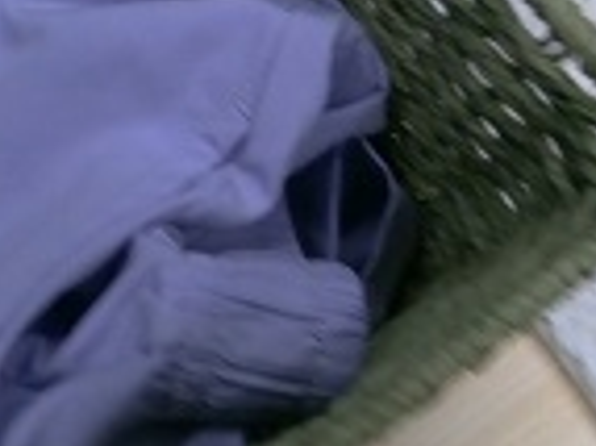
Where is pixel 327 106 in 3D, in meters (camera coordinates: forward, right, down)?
(0.194, 0.006, -0.025)

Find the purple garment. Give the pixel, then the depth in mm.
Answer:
[22, 127], 171 mm

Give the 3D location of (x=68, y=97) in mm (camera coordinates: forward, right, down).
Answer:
(173, -45, -25)

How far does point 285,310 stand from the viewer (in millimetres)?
163

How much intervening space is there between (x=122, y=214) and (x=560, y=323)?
150 mm

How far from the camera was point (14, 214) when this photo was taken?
0.167 metres

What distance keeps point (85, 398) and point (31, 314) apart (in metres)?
0.018

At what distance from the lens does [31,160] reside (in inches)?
6.71

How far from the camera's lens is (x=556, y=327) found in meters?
0.267

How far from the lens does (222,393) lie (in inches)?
6.28

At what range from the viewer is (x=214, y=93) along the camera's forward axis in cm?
17.8

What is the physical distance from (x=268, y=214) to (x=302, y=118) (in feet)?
0.068

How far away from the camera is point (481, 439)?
260 millimetres

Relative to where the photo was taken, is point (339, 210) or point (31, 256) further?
point (339, 210)

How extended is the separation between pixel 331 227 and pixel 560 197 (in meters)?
0.051

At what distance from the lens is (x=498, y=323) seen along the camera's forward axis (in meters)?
0.144
